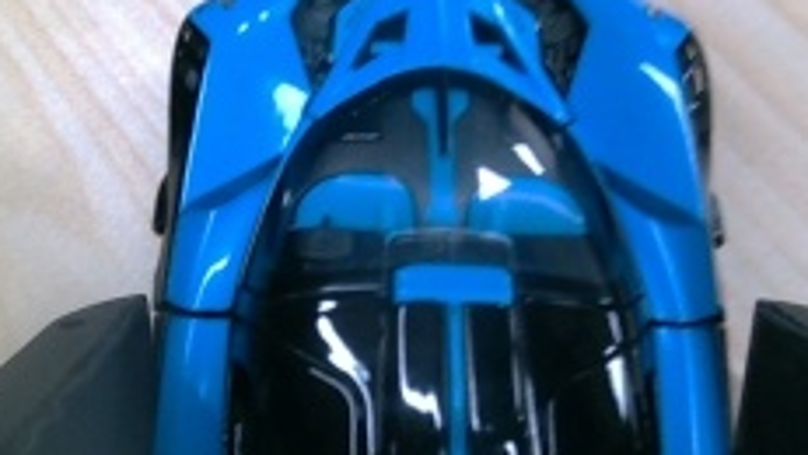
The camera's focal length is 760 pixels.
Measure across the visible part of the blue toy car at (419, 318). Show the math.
True size: about 5.7 cm
Edges: (159, 318), (718, 318)
Apparent size = 718 - 159 = 559 px
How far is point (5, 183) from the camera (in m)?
0.114
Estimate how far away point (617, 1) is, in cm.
9.4
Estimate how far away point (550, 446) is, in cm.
6.7
